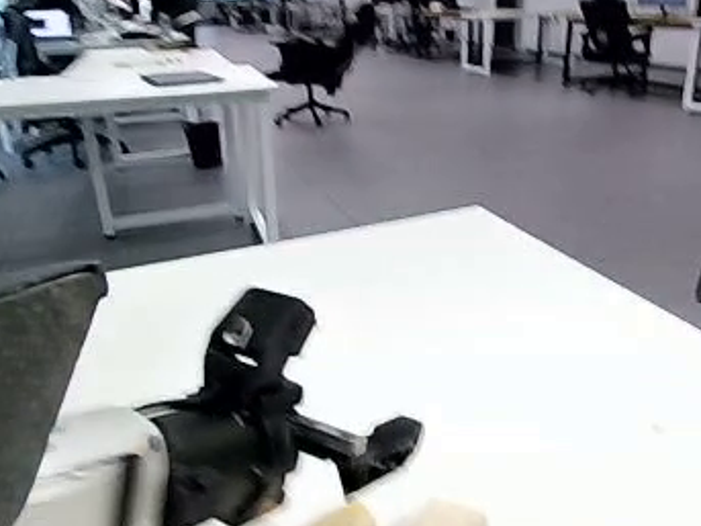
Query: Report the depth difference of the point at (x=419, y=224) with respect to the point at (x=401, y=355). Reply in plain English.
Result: 0.27 m farther.
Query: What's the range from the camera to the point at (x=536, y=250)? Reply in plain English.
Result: Close to 0.76 m.
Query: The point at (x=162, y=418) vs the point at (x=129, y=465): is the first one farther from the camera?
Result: yes
